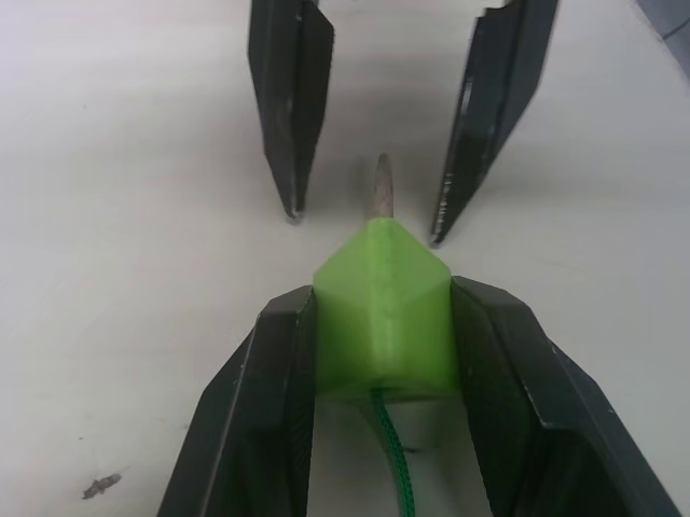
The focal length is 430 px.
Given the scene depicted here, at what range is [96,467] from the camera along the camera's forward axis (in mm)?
86

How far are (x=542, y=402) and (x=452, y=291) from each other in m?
0.033

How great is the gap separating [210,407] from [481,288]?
56 mm

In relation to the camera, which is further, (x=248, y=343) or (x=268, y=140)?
(x=268, y=140)

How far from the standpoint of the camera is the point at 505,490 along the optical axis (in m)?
0.067

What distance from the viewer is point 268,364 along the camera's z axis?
0.066 metres

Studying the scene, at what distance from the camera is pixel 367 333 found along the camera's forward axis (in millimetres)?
77

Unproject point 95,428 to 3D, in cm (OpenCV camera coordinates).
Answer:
(-5.4, 3.7, 9.0)

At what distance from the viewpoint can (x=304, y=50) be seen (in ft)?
0.314

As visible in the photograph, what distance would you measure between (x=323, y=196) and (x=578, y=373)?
75 millimetres

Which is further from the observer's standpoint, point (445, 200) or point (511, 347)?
point (445, 200)

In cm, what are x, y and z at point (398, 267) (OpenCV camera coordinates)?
(1.0, 0.2, 8.2)

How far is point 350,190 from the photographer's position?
0.380ft

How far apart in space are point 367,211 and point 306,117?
2.9 centimetres

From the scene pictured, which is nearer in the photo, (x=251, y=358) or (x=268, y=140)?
(x=251, y=358)

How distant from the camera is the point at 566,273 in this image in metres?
0.105

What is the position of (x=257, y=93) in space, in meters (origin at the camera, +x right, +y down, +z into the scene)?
(-0.021, -0.039, 0.101)

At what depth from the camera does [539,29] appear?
0.089 meters

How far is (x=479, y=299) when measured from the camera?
79mm

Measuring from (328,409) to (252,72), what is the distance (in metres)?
0.079
